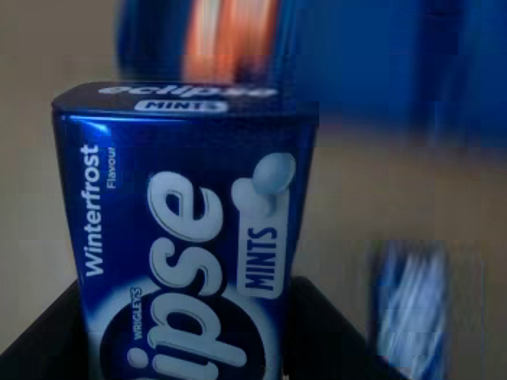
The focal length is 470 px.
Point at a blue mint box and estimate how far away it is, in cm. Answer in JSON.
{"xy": [185, 156], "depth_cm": 6.0}
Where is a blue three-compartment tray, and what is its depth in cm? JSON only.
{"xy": [471, 20], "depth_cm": 28.8}
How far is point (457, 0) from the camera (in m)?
0.29
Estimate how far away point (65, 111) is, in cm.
6.2
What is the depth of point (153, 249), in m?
0.06
